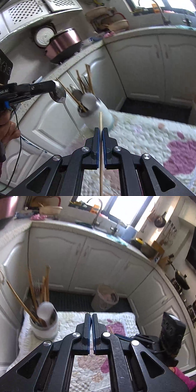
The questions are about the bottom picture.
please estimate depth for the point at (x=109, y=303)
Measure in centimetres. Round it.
92 cm
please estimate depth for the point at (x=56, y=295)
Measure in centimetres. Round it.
100 cm
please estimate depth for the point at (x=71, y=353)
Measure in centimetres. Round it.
6 cm
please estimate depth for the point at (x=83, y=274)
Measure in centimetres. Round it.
90 cm
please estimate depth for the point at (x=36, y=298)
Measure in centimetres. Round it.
21 cm
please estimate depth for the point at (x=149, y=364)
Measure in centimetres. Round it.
5 cm
